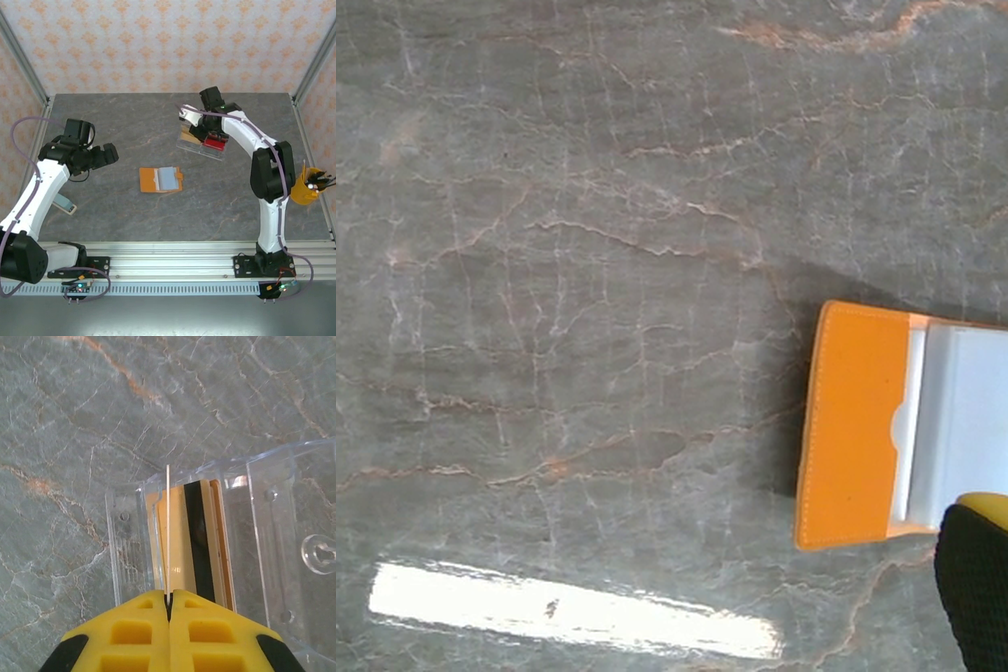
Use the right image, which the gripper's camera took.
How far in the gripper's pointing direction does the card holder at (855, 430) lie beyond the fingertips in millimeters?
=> Approximately 150 millimetres.
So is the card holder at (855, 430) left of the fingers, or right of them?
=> Right.
